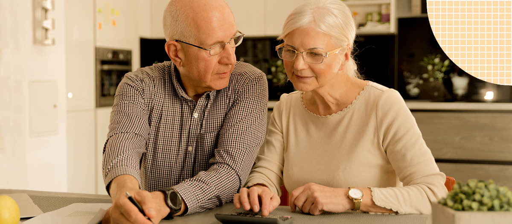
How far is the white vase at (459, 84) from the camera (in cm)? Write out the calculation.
Edges: (459, 75), (459, 98)
True size ≈ 20.3 cm
Apparent size = 98 − 75 = 23 px
Focal length ≈ 480 px
Depth = focal length × true size / apparent size = 480 × 20.3 / 23 = 423.7 cm
